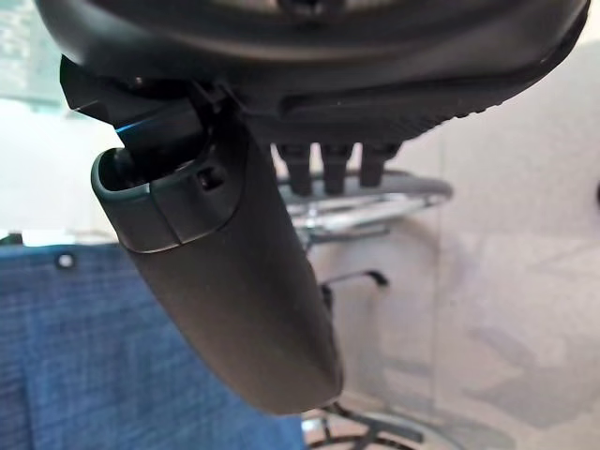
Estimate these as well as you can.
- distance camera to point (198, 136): 0.061 m
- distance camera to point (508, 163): 0.571 m
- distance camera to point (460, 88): 0.059 m
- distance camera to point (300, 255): 0.083 m
